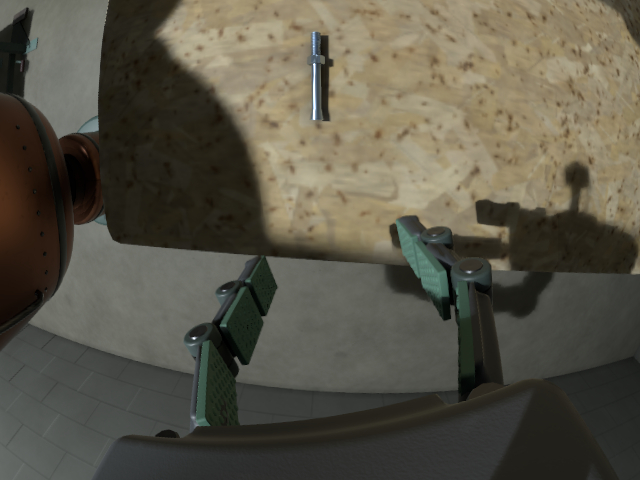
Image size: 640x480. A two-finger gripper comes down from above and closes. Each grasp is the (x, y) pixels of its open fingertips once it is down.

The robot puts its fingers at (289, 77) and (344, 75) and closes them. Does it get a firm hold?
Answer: Yes

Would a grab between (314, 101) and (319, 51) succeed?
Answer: No

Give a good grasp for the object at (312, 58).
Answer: [[299, 76], [334, 76]]

